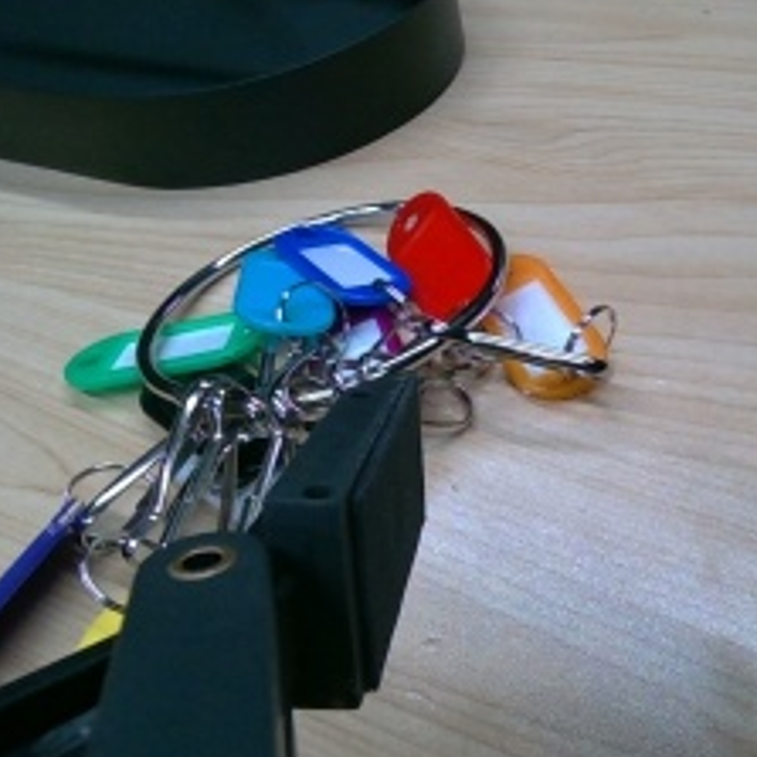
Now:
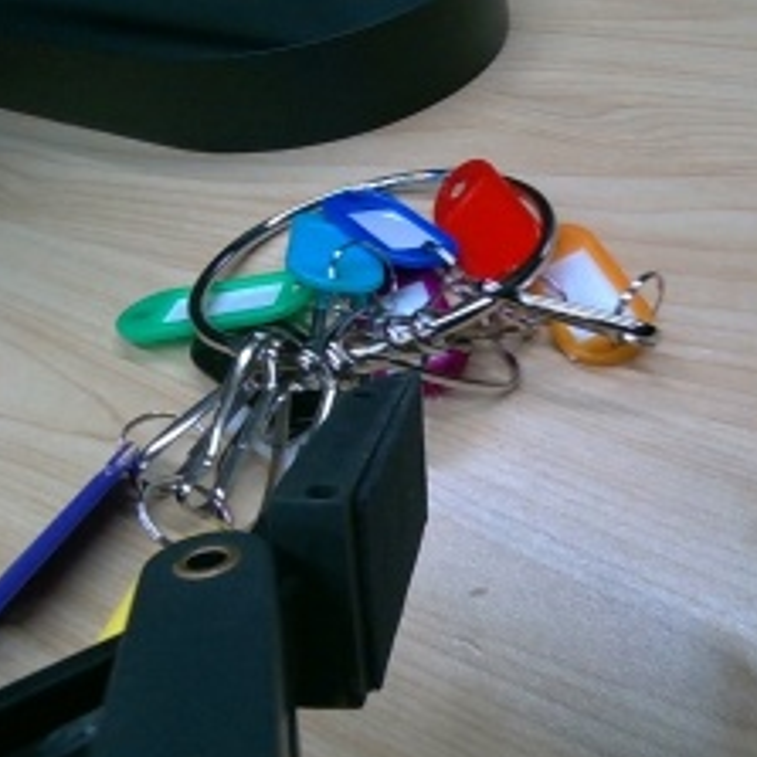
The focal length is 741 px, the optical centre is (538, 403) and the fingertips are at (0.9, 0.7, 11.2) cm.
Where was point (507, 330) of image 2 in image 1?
[460, 368]
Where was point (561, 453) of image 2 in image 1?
[516, 493]
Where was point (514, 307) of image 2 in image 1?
[464, 345]
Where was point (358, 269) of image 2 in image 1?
[306, 310]
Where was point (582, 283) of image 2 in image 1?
[535, 315]
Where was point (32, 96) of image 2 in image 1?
out of view
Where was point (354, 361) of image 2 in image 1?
[301, 408]
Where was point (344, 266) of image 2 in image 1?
[292, 308]
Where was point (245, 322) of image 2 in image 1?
[194, 367]
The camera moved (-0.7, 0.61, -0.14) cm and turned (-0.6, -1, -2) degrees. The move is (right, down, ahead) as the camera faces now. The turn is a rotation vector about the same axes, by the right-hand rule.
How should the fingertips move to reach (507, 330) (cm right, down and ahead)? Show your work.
In image 1: (460, 368)
Lens distortion: small
Corrected for the turn = (460, 368) rotated by (0.6, 1, 2) degrees = (474, 358)
Parallax in x = 474 − 507 = -33 px
Pixels from centre = 474 − 538 = -64 px
Depth = (focal length × move right − pixels from centre × move ahead) / parallax = (741 × (-0.7) − (-64) × (-0.14)) / (-33) = (-518.7 − 8.96) / (-33) = -527.66 / (-33) = 16.0 cm
Right of the camera = (x − centre x) × depth / focal length = (507 − 538) × 16.0 / 741 = -0.7 cm
Down from the camera = (y − centre y) × depth / focal length = (330 − 403) × 16.0 / 741 = -1.6 cm
From the fingertips = (right, down, depth) − fingertips = (-0.7, -1.6, 16.0) − (0.9, 0.7, 11.2) = (-1.6, -2.3, 4.8) cm
Is that point where the fingertips would close? no
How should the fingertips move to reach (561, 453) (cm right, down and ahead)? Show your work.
In image 1: (516, 493)
Lens distortion: small
Corrected for the turn = (516, 493) rotated by (0.6, 1, 2) degrees = (526, 485)
Parallax in x = 526 − 561 = -35 px
Pixels from centre = 526 − 538 = -12 px
Depth = (focal length × move right − pixels from centre × move ahead) / parallax = (741 × (-0.7) − (-12) × (-0.14)) / (-35) = (-518.7 − 1.68) / (-35) = -520.38 / (-35) = 14.9 cm
Right of the camera = (x − centre x) × depth / focal length = (561 − 538) × 14.9 / 741 = 0.5 cm
Down from the camera = (y − centre y) × depth / focal length = (453 − 403) × 14.9 / 741 = 1.0 cm
From the fingertips = (right, down, depth) − fingertips = (0.5, 1.0, 14.9) − (0.9, 0.7, 11.2) = (-0.4, 0.3, 3.7) cm
Is that point where the fingertips would close? no
